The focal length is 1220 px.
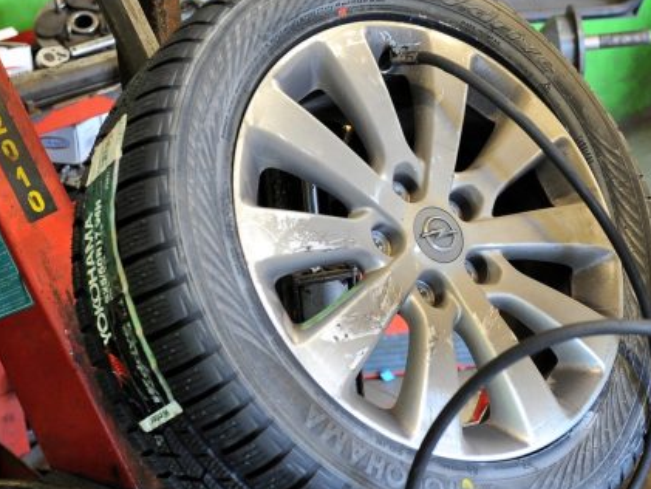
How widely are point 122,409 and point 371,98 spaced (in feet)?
1.53

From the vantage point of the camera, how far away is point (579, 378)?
4.57ft

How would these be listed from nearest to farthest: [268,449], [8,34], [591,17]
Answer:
[268,449] < [8,34] < [591,17]

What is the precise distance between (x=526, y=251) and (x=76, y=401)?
591mm

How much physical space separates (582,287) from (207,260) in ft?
1.79

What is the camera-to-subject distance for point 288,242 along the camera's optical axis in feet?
4.30

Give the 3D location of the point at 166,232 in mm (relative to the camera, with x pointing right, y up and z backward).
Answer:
(-151, 11, -1173)

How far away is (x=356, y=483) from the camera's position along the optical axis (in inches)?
46.4

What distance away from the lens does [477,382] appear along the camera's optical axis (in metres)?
1.04

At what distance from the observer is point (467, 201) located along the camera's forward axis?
1488mm

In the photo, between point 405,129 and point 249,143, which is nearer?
point 249,143

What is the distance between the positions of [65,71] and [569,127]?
1.17 metres

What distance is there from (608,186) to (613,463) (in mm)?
356

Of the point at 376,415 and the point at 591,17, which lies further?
the point at 591,17

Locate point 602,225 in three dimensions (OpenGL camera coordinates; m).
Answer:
(0.31, 0.02, -1.36)

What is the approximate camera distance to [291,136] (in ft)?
4.43

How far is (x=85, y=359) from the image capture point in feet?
5.05

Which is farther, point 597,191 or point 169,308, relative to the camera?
point 597,191

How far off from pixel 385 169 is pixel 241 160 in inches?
8.2

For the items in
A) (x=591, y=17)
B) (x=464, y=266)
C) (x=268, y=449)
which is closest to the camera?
(x=268, y=449)

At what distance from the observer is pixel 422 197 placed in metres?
1.44

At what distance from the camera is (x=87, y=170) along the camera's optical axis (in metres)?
1.31

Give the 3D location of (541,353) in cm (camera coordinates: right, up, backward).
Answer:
(27, -14, -150)
